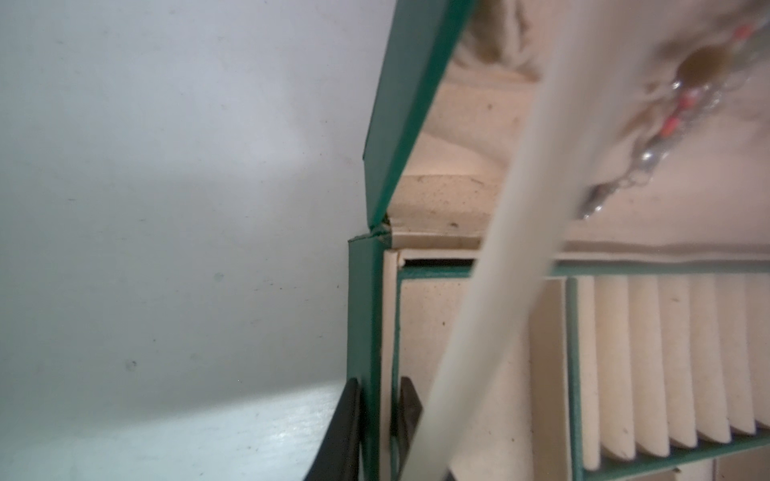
(1) Measure the sideways offset of the box at <608, 344> from the jaws.
Solution: right: 10.3 cm
(2) Distance the end effector must still advance to draw level with the box at <608, 344>?
Solution: 2.6 cm
